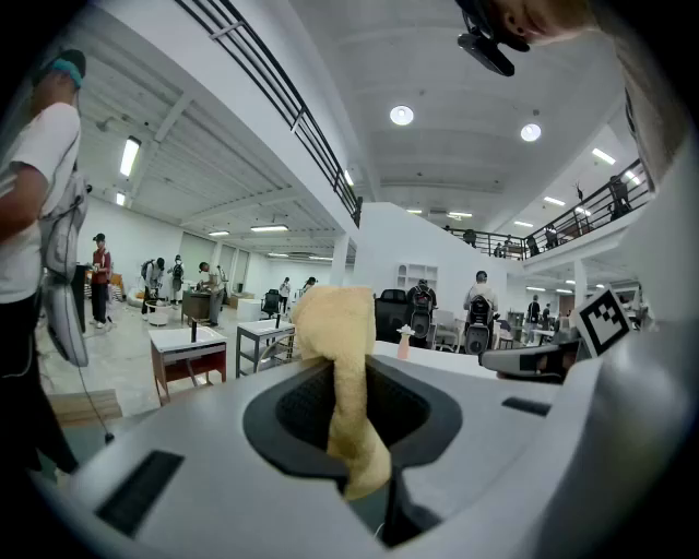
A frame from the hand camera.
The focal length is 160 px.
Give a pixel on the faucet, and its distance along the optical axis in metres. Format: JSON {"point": null, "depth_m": null}
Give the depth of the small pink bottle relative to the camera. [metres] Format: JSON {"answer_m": 0.81}
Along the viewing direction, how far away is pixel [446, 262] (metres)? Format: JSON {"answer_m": 3.78}
